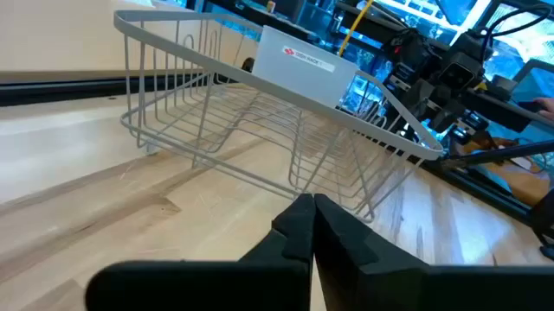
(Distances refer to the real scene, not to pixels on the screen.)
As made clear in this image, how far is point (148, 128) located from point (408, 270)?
0.378m

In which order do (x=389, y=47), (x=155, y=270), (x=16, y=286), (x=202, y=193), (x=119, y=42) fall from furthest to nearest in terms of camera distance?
(x=389, y=47)
(x=119, y=42)
(x=202, y=193)
(x=16, y=286)
(x=155, y=270)

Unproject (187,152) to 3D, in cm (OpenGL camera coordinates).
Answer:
(-11.6, 0.7, -35.1)

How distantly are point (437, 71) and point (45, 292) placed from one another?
1.985 ft

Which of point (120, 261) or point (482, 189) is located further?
point (482, 189)

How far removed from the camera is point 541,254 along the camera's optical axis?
0.501 m

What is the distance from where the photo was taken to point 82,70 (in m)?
0.443

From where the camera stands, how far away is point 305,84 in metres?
0.484

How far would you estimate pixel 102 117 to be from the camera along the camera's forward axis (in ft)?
1.141

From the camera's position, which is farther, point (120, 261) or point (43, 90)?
point (43, 90)

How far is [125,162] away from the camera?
29.5cm

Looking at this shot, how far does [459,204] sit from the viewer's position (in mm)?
554

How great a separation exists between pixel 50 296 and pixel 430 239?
1.382 ft

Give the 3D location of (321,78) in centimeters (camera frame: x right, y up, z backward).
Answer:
(7.2, 13.7, -48.1)

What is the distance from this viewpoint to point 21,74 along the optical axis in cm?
37.2

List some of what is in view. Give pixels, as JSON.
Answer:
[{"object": "silver wire rack", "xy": [259, 112]}]

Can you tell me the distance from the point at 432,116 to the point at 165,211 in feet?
1.529

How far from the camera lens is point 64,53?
470 millimetres
